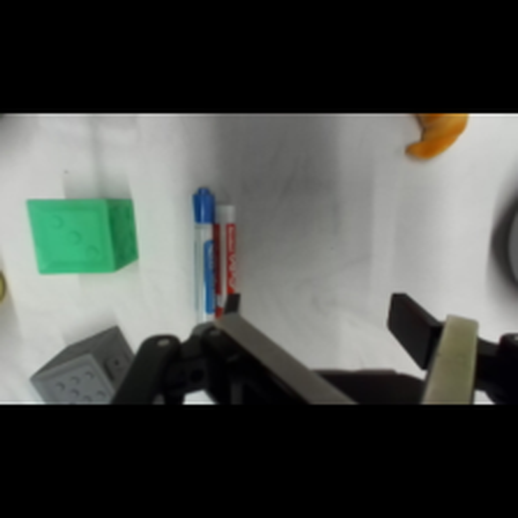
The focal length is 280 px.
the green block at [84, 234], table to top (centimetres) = 5
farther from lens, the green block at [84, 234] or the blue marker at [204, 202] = blue marker
